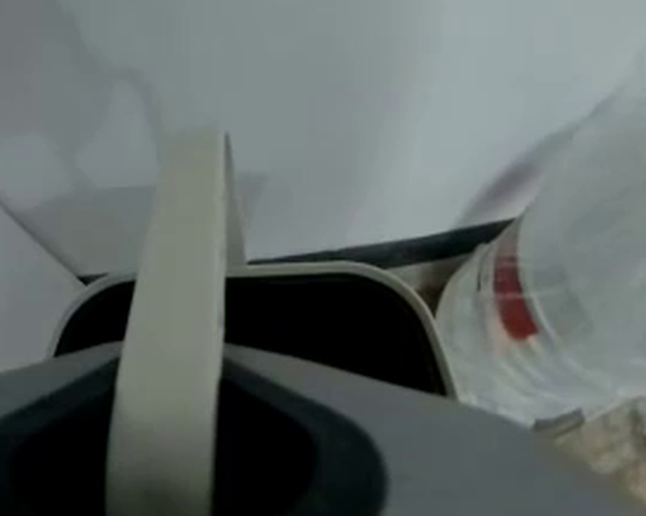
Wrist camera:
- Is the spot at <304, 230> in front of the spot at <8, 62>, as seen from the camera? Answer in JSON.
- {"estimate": false}
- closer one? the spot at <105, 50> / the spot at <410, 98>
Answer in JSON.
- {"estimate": "spot at <105, 50>"}
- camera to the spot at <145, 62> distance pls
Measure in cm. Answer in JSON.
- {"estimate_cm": 20.3}
